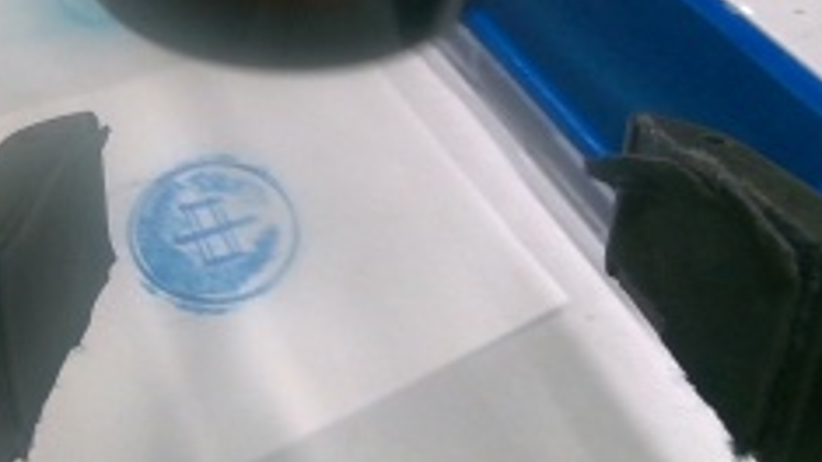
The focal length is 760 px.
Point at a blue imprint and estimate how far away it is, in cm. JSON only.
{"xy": [211, 232], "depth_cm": 17.8}
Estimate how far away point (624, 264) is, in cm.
10.0
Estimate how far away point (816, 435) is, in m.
0.072
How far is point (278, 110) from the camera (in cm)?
20.5
